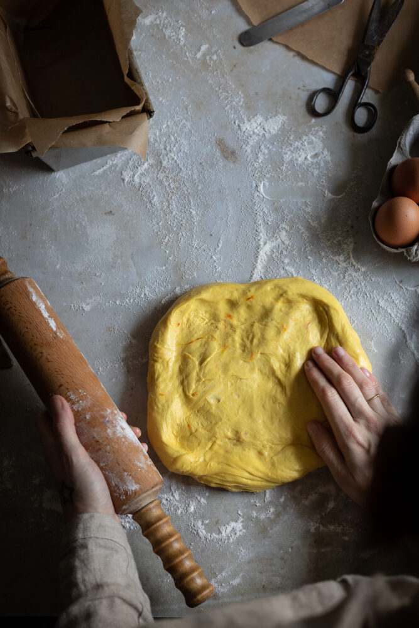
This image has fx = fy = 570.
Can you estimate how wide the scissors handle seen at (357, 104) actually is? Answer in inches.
Looks like 2.9 in.
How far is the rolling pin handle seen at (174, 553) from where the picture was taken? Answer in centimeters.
It's roughly 49.5 cm from the lens.
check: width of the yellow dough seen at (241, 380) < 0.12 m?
No
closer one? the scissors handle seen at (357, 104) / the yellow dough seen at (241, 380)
the yellow dough
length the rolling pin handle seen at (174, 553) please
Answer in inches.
3.8 in.
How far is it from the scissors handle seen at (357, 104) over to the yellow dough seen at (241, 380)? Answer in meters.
It comes to 0.356 m.
